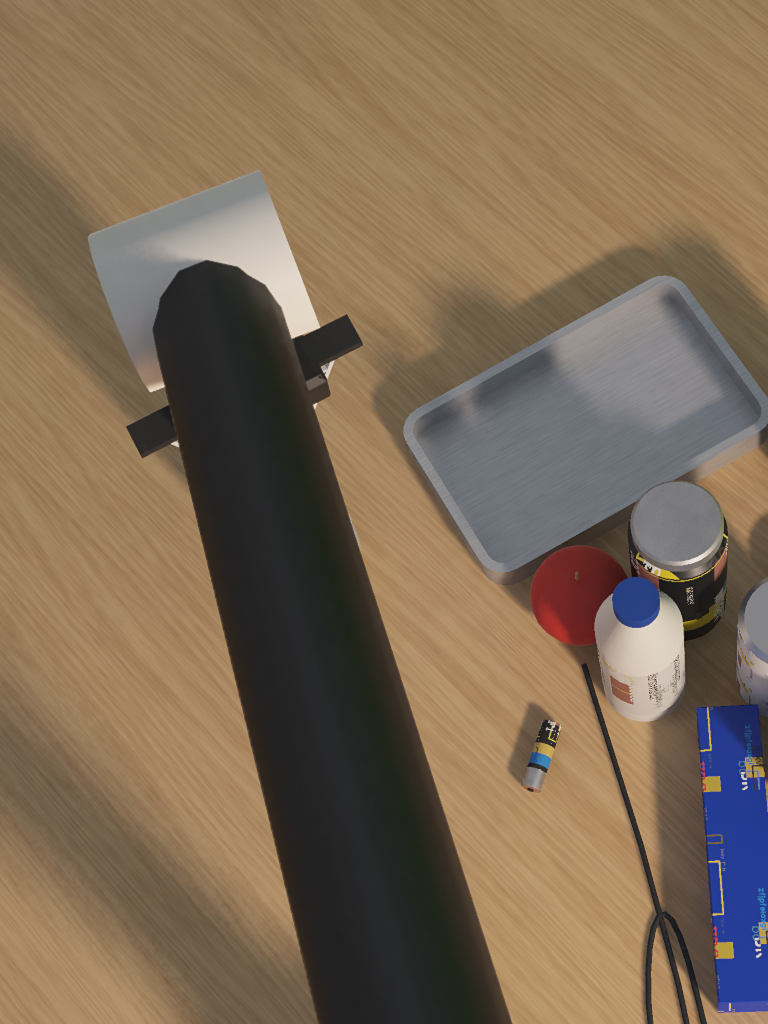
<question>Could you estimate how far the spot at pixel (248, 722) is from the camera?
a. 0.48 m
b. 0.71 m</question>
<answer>b</answer>
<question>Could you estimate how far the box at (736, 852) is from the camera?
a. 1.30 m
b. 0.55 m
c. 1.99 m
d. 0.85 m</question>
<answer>a</answer>
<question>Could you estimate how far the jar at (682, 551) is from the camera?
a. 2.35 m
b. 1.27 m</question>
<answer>b</answer>
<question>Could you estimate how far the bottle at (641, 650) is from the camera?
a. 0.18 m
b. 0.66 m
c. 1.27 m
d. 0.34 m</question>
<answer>c</answer>
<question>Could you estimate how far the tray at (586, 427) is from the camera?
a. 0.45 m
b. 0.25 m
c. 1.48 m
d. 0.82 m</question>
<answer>c</answer>
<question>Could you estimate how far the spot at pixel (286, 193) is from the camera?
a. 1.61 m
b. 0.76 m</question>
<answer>a</answer>
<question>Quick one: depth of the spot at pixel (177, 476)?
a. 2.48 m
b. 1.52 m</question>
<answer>b</answer>
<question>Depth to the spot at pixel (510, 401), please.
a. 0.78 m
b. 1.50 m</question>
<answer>b</answer>
